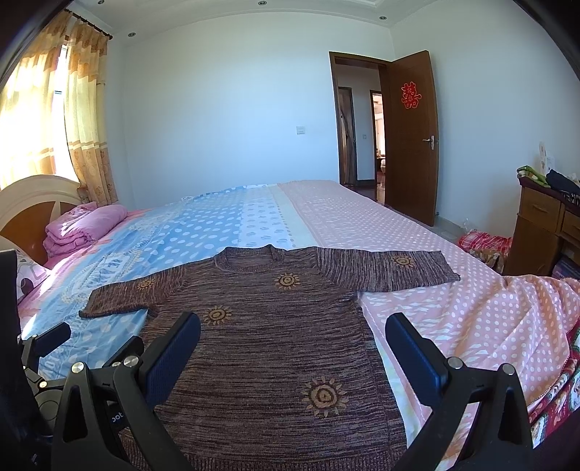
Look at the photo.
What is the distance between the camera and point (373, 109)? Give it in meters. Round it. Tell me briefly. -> Close to 3.6 m.
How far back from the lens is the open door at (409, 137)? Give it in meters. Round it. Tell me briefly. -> I'd say 2.1 m.
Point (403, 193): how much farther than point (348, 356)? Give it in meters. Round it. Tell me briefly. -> My estimate is 2.2 m.
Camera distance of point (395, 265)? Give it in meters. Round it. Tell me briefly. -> That's 0.5 m.
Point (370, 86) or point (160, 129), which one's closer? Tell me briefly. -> point (160, 129)
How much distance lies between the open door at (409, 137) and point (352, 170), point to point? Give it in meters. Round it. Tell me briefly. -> Close to 1.9 m.
